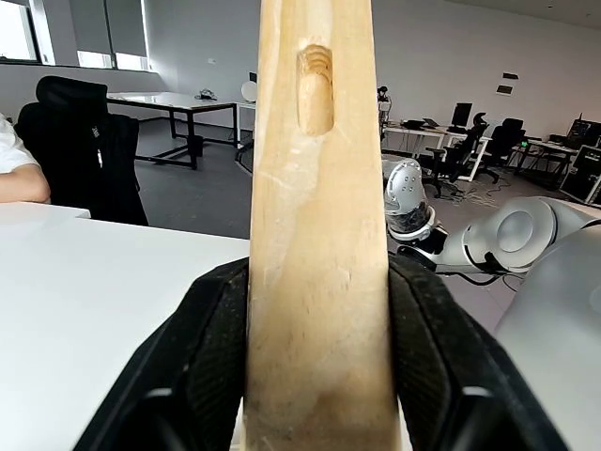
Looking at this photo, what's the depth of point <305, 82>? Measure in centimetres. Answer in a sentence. Point <305, 82> sits 9.1 cm from the camera.
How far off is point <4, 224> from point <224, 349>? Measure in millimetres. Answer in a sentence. distance from point <224, 349> to point <4, 224> is roughly 901 mm
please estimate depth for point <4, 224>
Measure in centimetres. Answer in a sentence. The distance between the lens and point <4, 224> is 64.7 cm.
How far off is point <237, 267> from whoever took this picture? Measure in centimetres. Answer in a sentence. Seen from the camera, point <237, 267> lies at a depth of 7.9 cm.
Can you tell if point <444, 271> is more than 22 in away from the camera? nope
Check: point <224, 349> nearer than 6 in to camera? yep
